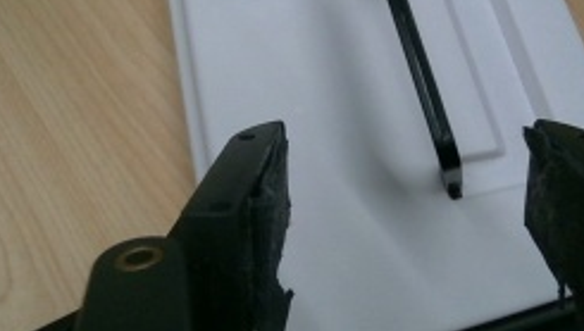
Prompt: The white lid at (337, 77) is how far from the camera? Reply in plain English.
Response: Seen from the camera, the white lid at (337, 77) lies at a depth of 0.199 meters.

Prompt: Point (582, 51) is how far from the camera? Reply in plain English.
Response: Seen from the camera, point (582, 51) lies at a depth of 0.219 meters.

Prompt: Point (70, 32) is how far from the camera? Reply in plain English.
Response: Seen from the camera, point (70, 32) lies at a depth of 0.220 meters.

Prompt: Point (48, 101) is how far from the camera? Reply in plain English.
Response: Seen from the camera, point (48, 101) lies at a depth of 0.211 meters.

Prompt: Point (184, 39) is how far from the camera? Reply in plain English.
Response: Seen from the camera, point (184, 39) lies at a depth of 0.202 meters.

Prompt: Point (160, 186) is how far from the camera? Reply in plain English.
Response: Seen from the camera, point (160, 186) lies at a depth of 0.206 meters.

